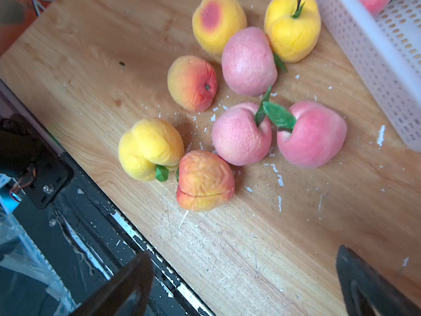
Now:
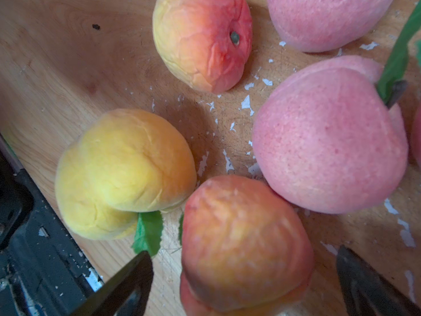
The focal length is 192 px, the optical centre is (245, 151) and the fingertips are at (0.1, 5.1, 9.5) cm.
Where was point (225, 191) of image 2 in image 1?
[198, 153]
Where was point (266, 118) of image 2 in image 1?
[216, 124]
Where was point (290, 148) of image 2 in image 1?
[222, 135]
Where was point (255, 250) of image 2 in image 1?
[208, 172]
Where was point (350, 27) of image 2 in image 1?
[256, 89]
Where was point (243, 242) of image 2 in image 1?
[203, 168]
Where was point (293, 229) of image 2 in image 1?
[225, 169]
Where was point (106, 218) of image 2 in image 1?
[145, 164]
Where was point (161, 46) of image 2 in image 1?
[171, 89]
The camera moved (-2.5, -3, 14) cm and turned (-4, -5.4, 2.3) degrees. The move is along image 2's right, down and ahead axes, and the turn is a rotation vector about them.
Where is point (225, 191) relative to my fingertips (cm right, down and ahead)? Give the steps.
Same point in image 1: (198, 153)
Lens distortion: small
Without the rotation = (198, 153) rotated by (4, 5.4, -2.3) degrees = (217, 141)
Parallax in y = 141 − 191 = -50 px
Pixels from centre = 141 − 151 = -10 px
Depth = (focal length × move down − pixels from centre × move ahead) ÷ parallax = (192 × (-3) − (-10) × 14) ÷ (-50) = (-576 − (-140)) ÷ (-50) = -436 ÷ (-50) = 8.7 cm
Right of the camera = (x − centre x) × depth ÷ focal length = (225 − 245) × 8.7 ÷ 192 = -0.9 cm
Down from the camera = (y − centre y) × depth ÷ focal length = (191 − 151) × 8.7 ÷ 192 = 1.8 cm
From the fingertips = (right, down, depth) − fingertips = (-0.9, 1.8, 8.7) − (0.1, 5.1, 9.5) = (-1.0, -3.3, -0.8) cm
If I closed now, would that point be between the fingertips? no
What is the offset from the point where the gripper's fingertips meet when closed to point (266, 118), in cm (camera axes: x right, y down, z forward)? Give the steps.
Same point in image 1: (216, 124)
Lens distortion: small
Without the rotation = (216, 124) rotated by (4, 5.4, -2.3) degrees = (233, 111)
Parallax in x = 233 − 266 = -33 px
Pixels from centre = 233 − 245 = -12 px
Depth = (focal length × move right − pixels from centre × move ahead) ÷ parallax = (192 × (-2.5) − (-12) × 14) ÷ (-33) = (-480 − (-168)) ÷ (-33) = -312 ÷ (-33) = 9.5 cm
Right of the camera = (x − centre x) × depth ÷ focal length = (266 − 245) × 9.5 ÷ 192 = 1.0 cm
Down from the camera = (y − centre y) × depth ÷ focal length = (118 − 151) × 9.5 ÷ 192 = -1.6 cm
From the fingertips = (right, down, depth) − fingertips = (1.0, -1.6, 9.5) − (0.1, 5.1, 9.5) = (0.9, -6.7, 0.0) cm
If I closed now, would that point be between the fingertips? no
